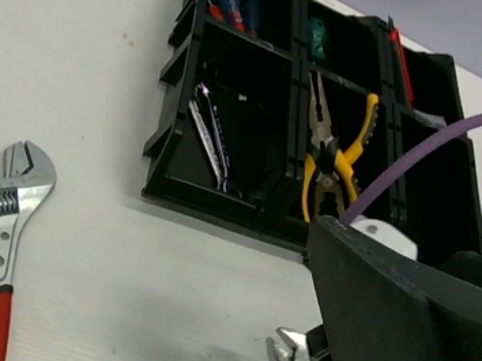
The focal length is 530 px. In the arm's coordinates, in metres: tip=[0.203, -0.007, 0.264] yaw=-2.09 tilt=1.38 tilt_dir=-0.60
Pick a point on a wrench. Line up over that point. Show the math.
Wrench: at (8, 200)
Where the gripper would land: (5, 356)
Offset right in the picture ≈ -0.013 m
Offset up in the picture ≈ 0.116 m
Picture right, in the arm's axes = (cos(yaw), sin(yaw)) = (cos(-2.09), sin(-2.09)) = (-0.496, -0.868)
Picture up, in the arm's axes = (-sin(yaw), cos(yaw)) = (0.868, -0.496)
Move = offset right * picture right + offset up * picture up = -0.013 * (-0.496, -0.868) + 0.116 * (0.868, -0.496) = (0.107, -0.046) m
Target = tip + move = (0.203, -0.007) + (0.107, -0.046) = (0.310, -0.053) m
Length of the move = sqrt(0.107^2 + (-0.046)^2) = 0.116 m
Already lined up (within 0.02 m)? 0.116 >= 0.02, so no
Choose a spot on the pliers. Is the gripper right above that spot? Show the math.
Pliers: at (326, 166)
Where the gripper would land: (5, 356)
Offset right in the picture ≈ 0.283 m
Offset up in the picture ≈ 0.194 m
Picture right, in the arm's axes = (cos(yaw), sin(yaw)) = (cos(-2.09), sin(-2.09)) = (-0.496, -0.868)
Picture up, in the arm's axes = (-sin(yaw), cos(yaw)) = (0.868, -0.496)
Move = offset right * picture right + offset up * picture up = 0.283 * (-0.496, -0.868) + 0.194 * (0.868, -0.496) = (0.028, -0.342) m
Target = tip + move = (0.203, -0.007) + (0.028, -0.342) = (0.231, -0.349) m
Length of the move = sqrt(0.028^2 + (-0.342)^2) = 0.343 m
Lined up (within 0.02 m)? 0.343 >= 0.02, so no
